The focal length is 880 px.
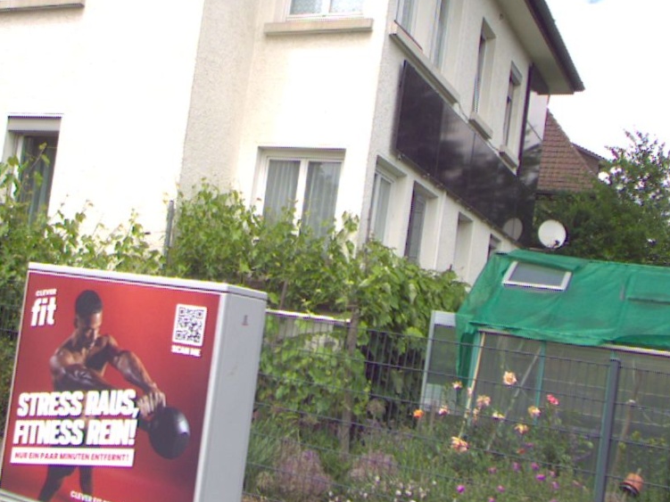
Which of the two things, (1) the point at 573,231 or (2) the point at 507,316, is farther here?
(1) the point at 573,231

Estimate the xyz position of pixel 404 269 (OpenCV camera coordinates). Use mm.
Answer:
(868, 237, 11622)

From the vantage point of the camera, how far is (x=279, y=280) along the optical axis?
35.0ft

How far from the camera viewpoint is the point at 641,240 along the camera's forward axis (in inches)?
858

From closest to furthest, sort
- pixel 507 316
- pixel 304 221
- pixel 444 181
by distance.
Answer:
pixel 507 316
pixel 304 221
pixel 444 181

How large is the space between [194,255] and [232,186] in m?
1.88

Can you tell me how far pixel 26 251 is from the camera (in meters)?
7.98

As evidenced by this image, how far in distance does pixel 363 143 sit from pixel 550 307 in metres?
3.11

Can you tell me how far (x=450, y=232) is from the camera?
14.3m

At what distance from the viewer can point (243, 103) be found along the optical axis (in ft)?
37.9

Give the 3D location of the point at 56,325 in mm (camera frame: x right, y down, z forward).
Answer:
(-1237, 314, 3781)

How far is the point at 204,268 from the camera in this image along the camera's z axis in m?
10.2

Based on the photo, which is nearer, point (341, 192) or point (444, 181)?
point (341, 192)

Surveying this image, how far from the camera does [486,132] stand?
609 inches

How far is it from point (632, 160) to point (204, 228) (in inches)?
630

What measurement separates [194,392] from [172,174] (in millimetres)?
7360

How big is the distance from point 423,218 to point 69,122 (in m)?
5.20

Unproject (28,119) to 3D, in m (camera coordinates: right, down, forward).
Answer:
(-4.13, -1.72, 11.57)

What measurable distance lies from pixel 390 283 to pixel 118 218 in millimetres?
3447

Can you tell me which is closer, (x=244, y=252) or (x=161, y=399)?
(x=161, y=399)

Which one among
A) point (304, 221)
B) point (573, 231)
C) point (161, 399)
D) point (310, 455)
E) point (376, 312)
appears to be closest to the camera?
point (161, 399)

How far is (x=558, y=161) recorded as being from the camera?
31.2 metres

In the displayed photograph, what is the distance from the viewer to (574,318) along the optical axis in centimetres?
907
